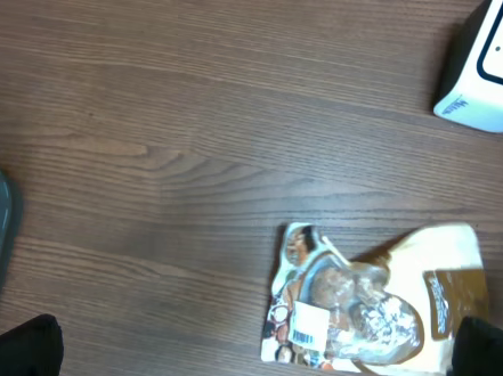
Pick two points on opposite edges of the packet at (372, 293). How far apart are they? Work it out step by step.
True size ≈ 24.0 cm
Edge pixels: (273, 282), (487, 307)
Size in the image = √((487 - 273)² + (307 - 282)²) = 215 px
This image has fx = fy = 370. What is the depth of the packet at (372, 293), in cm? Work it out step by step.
Depth = focal length · true size / size in the image = 370 · 24.0 / 215 = 41.3 cm
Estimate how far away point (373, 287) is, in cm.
40.3
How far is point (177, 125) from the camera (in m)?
0.413
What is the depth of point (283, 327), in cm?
39.9
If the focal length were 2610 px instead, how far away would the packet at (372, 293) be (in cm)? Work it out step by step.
Depth = focal length · true size / size in the image = 2610 · 24.0 / 215 = 291.3 cm
